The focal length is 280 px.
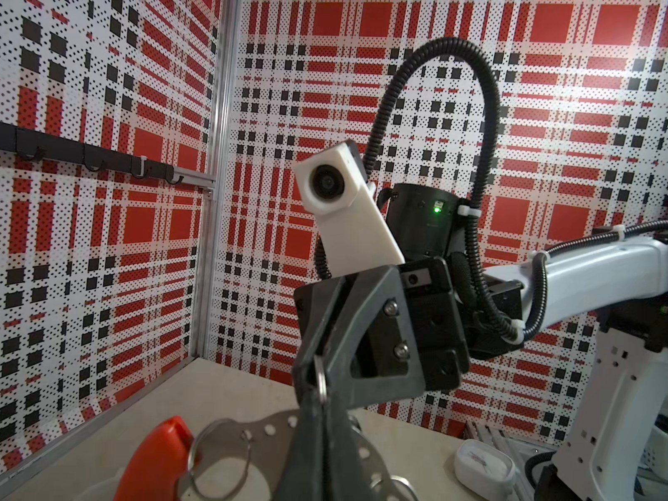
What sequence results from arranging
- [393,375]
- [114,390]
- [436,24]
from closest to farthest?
[393,375] < [114,390] < [436,24]

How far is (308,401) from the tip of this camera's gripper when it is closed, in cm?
1.1

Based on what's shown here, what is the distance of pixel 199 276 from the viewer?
77.4cm

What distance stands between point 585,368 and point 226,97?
1.041m

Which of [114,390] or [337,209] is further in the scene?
[114,390]

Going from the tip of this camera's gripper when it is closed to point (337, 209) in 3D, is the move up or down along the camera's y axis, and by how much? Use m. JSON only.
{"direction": "up", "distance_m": 0.074}

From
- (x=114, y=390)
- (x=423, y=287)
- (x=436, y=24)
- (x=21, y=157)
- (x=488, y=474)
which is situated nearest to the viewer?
(x=423, y=287)

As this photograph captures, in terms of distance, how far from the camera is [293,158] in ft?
2.361

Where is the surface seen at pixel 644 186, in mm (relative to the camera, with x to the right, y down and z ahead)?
(626, -121, 594)

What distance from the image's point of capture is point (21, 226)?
379 mm

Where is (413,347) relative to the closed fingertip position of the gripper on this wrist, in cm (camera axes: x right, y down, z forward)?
(4.7, -0.1, 6.0)

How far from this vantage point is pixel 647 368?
32.0 cm

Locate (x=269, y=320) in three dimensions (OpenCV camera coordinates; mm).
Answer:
(-180, 181, 778)

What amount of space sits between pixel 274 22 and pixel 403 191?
69.5 cm

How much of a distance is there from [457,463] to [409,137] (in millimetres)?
630

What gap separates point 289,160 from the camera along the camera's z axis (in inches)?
28.45

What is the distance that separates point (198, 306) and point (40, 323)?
1.201ft

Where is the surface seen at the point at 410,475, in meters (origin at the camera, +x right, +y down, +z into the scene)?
(0.137, 0.383, 0.522)

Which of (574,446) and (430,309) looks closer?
(430,309)

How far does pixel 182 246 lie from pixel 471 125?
0.736 metres

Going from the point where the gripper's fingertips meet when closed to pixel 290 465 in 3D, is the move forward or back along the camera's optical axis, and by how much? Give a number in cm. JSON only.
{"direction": "back", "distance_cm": 3.0}

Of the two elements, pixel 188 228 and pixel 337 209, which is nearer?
pixel 337 209

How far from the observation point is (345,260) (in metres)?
0.194

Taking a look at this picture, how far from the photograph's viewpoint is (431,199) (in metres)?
0.231

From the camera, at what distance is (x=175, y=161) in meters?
0.621

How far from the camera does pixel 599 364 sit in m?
0.359

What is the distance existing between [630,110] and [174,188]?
970mm
